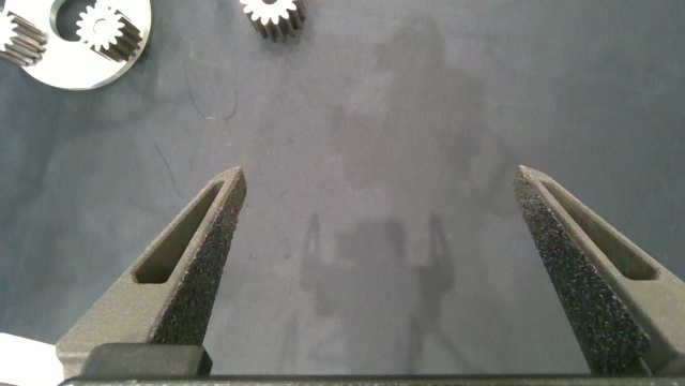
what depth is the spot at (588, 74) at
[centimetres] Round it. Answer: 31 centimetres from the camera.
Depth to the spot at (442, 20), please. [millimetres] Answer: Looks like 316 millimetres.
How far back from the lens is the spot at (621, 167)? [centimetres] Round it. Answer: The spot at (621, 167) sits about 30 centimetres away.
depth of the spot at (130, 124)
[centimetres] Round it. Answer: 32 centimetres from the camera.
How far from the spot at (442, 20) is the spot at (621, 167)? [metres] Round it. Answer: Around 0.20 metres, point to point.
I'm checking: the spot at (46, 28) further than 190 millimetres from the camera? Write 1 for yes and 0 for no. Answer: 1
